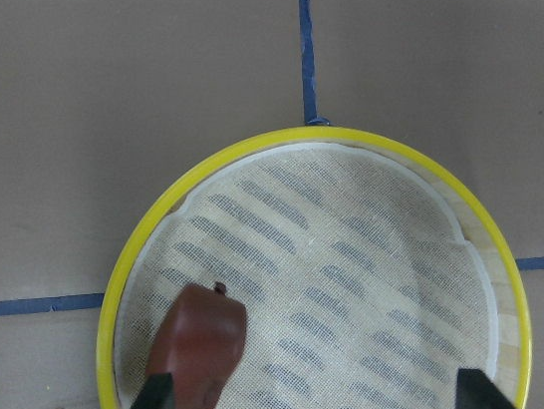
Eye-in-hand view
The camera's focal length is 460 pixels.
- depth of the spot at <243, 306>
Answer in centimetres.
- 30.6 centimetres.
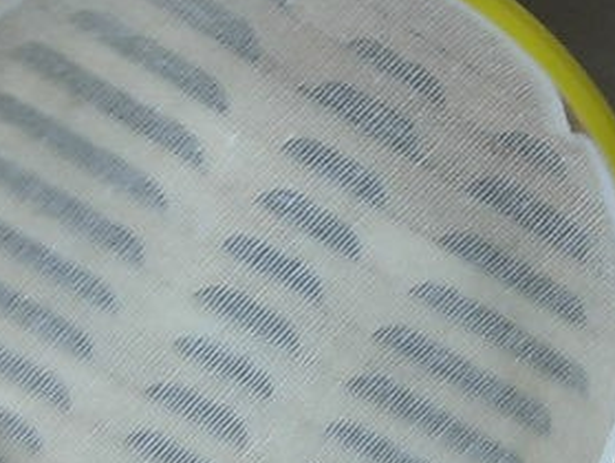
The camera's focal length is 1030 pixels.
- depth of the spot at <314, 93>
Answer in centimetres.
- 27.1 centimetres.
